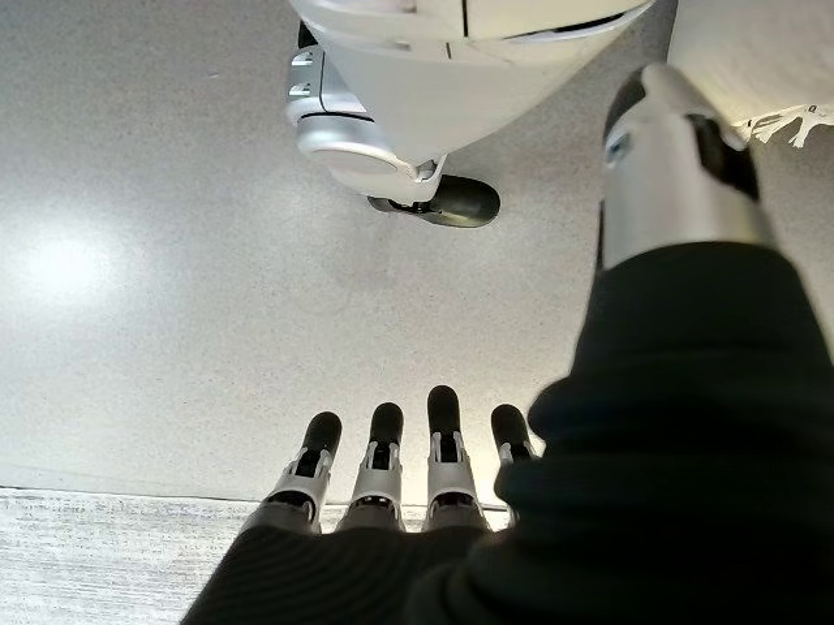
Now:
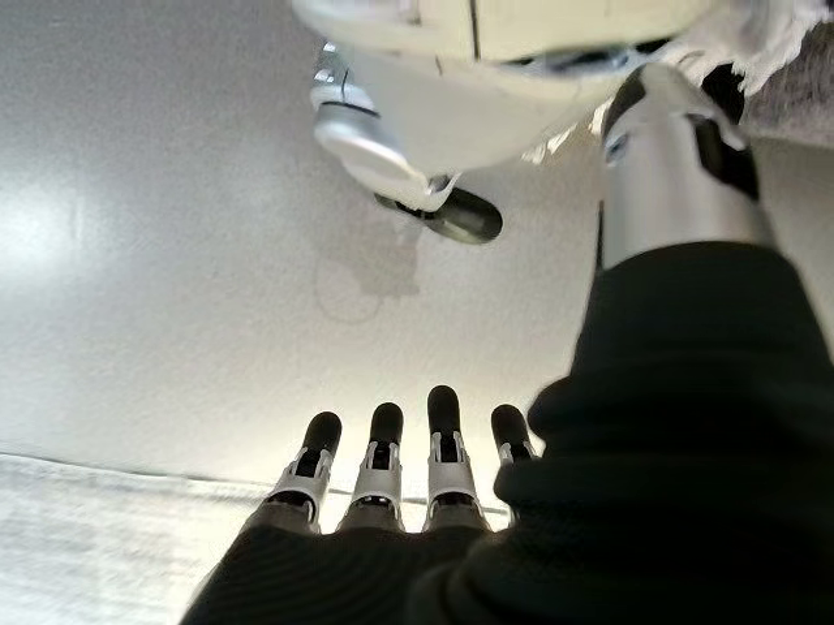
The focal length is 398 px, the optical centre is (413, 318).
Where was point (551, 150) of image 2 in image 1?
hidden
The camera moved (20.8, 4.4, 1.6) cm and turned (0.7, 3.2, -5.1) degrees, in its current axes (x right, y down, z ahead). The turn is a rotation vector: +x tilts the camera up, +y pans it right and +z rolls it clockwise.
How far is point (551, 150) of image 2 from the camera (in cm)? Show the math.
Match in image 1: hidden, so can't triangulate
Depth by eye ~ 54.9 cm
